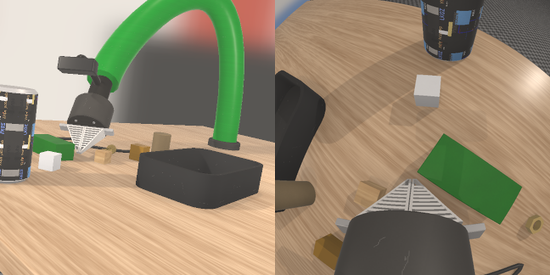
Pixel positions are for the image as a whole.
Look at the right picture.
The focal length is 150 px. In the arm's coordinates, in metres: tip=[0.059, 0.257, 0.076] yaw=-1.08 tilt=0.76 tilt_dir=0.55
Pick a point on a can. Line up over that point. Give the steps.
Can: pixel (450, 27)
Where the gripper would land if it went straight down: (413, 180)
Gap right in the image ~ 0.040 m
Gap up in the image ~ 0.140 m
Image right, in the arm's axes = (cos(yaw), sin(yaw)) = (cos(-1.08), sin(-1.08)) = (0.471, -0.882)
Image up, in the arm's axes = (-sin(yaw), cos(yaw)) = (0.882, 0.471)
Move = gap right * image right + gap up * image up = 0.040 * (0.471, -0.882) + 0.140 * (0.882, 0.471) = (0.142, 0.031) m
Target = tip + move = (0.059, 0.257) + (0.142, 0.031) = (0.201, 0.288) m
Distance to move = sqrt(0.142**2 + 0.031**2) = 0.145 m
Lined up before moving (within 0.02 m)? 0.145 >= 0.02, so no
